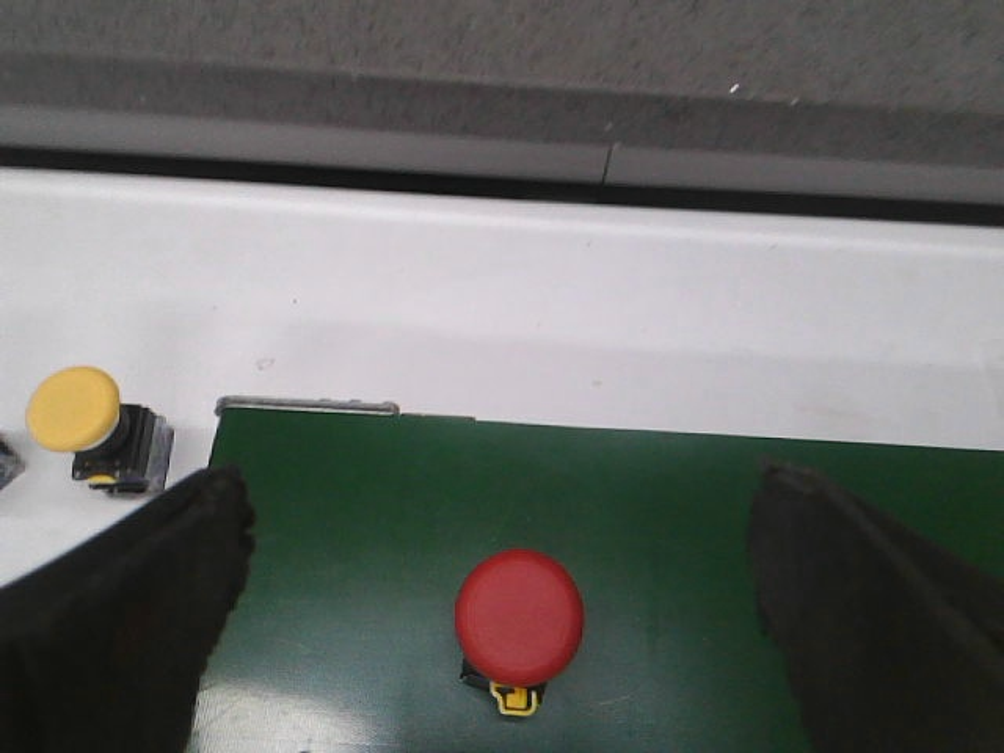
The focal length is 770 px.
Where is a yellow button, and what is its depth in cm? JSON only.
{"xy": [71, 414], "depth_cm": 31.7}
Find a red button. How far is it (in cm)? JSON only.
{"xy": [518, 612], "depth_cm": 23.2}
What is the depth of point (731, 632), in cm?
29.0
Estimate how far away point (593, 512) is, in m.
0.310
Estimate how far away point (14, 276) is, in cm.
43.3
